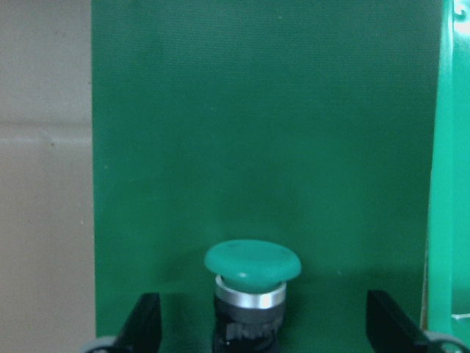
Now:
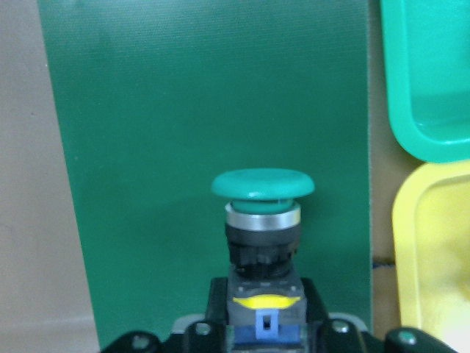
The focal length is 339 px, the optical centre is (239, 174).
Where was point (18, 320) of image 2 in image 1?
out of view
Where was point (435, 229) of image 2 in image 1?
out of view
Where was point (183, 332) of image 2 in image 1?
on the gripper
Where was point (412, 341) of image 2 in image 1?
on the gripper
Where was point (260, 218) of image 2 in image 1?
moved
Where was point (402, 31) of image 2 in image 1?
[452, 240]
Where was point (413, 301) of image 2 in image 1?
out of view
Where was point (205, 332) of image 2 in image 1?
on the gripper
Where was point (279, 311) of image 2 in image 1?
out of view
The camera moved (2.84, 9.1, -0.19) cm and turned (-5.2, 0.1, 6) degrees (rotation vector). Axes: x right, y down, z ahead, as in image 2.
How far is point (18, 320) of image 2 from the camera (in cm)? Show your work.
In image 1: out of view, so can't triangulate
Depth by eye ≈ 25.1 cm
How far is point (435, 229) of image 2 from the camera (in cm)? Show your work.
In image 1: out of view, so can't triangulate
Depth by eye ≈ 25.1 cm
